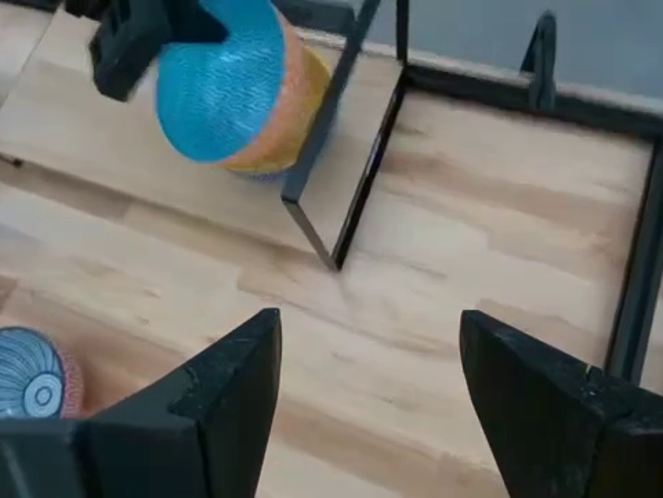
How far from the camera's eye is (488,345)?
3.47 inches

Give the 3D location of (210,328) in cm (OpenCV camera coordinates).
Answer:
(-11.5, 7.5, 42.4)

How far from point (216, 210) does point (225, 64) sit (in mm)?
140

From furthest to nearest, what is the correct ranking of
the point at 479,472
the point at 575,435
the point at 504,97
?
the point at 504,97
the point at 479,472
the point at 575,435

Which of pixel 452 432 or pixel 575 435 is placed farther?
pixel 452 432

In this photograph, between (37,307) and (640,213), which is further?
(37,307)

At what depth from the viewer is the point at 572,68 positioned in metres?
0.418

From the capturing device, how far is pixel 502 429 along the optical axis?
8.4 centimetres

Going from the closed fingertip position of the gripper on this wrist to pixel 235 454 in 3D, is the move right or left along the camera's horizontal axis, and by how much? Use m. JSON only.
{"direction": "left", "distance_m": 0.025}

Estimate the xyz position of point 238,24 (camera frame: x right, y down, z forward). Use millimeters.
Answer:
(-65, -156, 309)

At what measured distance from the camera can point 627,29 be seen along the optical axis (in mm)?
427

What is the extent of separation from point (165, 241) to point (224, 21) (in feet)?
0.761

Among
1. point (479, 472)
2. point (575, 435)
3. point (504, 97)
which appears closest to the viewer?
point (575, 435)

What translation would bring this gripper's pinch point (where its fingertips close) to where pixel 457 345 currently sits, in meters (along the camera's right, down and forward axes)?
(0.098, 0.063, 0.273)

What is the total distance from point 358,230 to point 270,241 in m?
0.087

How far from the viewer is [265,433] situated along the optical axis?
0.298ft

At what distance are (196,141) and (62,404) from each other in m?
0.248

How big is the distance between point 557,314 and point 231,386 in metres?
0.370

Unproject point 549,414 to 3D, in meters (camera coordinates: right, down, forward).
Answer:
(0.034, 0.026, 0.069)

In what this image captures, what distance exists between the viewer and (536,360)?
75mm

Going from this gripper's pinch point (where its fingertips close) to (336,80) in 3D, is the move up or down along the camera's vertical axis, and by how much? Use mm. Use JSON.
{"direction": "up", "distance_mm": 118}

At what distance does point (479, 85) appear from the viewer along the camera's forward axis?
0.429 metres

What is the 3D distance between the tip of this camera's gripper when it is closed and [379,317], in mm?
296

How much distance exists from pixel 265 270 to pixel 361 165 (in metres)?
0.134

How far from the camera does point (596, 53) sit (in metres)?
0.420

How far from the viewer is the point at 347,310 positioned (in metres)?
0.407
